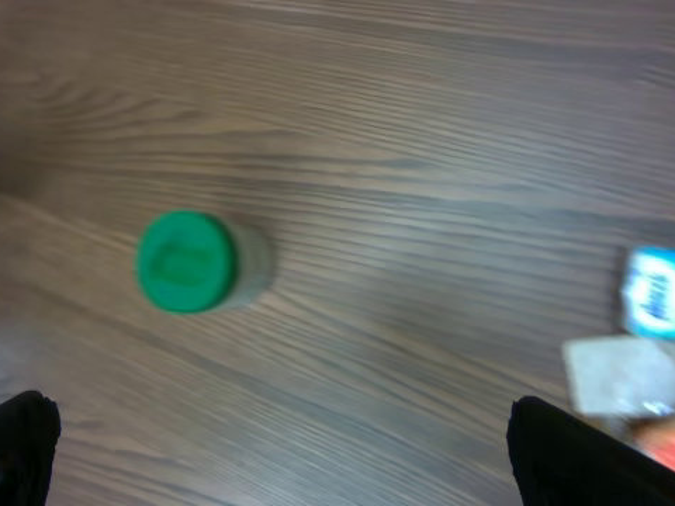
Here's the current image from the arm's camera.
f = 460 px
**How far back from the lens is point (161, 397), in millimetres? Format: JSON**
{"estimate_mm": 367}

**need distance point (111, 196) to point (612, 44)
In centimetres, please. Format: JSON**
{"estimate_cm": 39.2}

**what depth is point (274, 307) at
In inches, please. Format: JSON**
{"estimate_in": 13.8}

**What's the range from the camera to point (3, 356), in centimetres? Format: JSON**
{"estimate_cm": 40.4}

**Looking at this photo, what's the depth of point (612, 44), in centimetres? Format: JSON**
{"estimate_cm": 31.0}

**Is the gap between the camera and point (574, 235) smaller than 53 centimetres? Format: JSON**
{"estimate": true}

